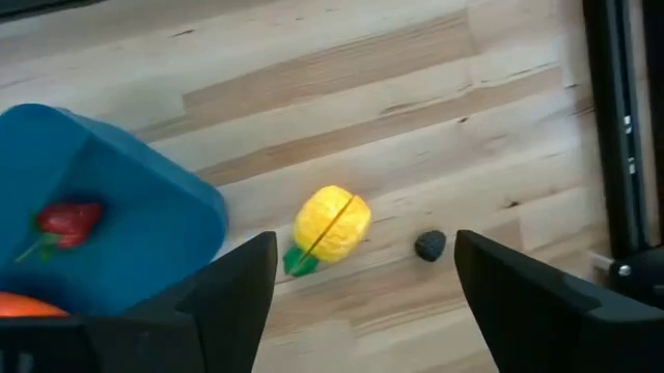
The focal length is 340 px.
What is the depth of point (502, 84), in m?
0.276
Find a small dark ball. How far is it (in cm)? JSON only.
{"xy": [431, 246], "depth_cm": 26.9}
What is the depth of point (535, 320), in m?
0.069
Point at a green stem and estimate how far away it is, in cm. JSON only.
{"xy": [49, 238], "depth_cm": 21.1}
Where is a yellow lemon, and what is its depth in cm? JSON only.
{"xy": [331, 225], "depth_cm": 22.6}
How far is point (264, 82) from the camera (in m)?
0.247
